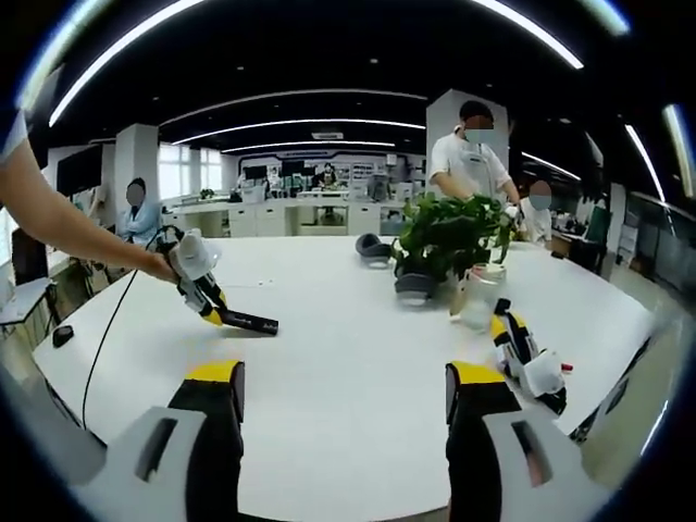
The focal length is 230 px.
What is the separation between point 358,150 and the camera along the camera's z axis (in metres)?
4.468

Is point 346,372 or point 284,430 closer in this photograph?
point 284,430

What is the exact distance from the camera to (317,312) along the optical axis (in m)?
0.527

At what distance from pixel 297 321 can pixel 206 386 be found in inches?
16.89

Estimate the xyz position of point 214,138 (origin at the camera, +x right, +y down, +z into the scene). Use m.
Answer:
(-2.948, -2.764, 3.988)

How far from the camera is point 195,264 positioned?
0.310 m

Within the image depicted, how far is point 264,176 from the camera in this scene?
429.3 centimetres

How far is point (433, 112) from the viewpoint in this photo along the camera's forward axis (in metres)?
2.273

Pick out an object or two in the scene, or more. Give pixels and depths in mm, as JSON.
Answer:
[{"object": "worktop", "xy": [348, 359], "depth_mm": 385}, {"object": "remote control", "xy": [248, 321], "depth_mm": 428}, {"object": "plant", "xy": [451, 234], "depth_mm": 540}]

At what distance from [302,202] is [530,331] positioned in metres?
2.568

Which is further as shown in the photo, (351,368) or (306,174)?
(306,174)

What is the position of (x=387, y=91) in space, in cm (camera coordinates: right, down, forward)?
(56.2, -231.1, 246.0)

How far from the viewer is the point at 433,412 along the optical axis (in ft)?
0.874

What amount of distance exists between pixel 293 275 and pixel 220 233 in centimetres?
308.2

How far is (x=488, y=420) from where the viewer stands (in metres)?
0.057

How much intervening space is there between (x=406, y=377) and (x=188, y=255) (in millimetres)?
405

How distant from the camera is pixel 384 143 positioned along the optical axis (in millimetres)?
4414

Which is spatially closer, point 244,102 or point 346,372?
point 346,372
